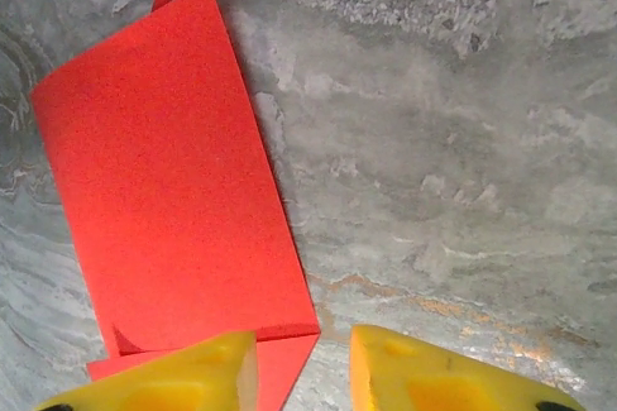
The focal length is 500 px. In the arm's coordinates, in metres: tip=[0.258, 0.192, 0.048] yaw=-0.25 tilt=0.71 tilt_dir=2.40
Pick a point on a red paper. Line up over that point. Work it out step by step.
Red paper: pixel (183, 240)
Where the gripper would land: (385, 296)
Error right in the image ≈ -0.068 m
Error up in the image ≈ 0.004 m
Image right, in the arm's axes = (cos(yaw), sin(yaw)) = (cos(-0.25), sin(-0.25)) = (0.969, -0.247)
Image up, in the arm's axes = (-sin(yaw), cos(yaw)) = (0.247, 0.969)
Move = error right × image right + error up × image up = -0.068 × (0.969, -0.247) + 0.004 × (0.247, 0.969) = (-0.065, 0.021) m
Target = tip + move = (0.258, 0.192) + (-0.065, 0.021) = (0.193, 0.213) m
Length of the move = √((-0.065)² + 0.021²) = 0.068 m
Lined up already (within 0.02 m)? 0.068 ≥ 0.02, so no
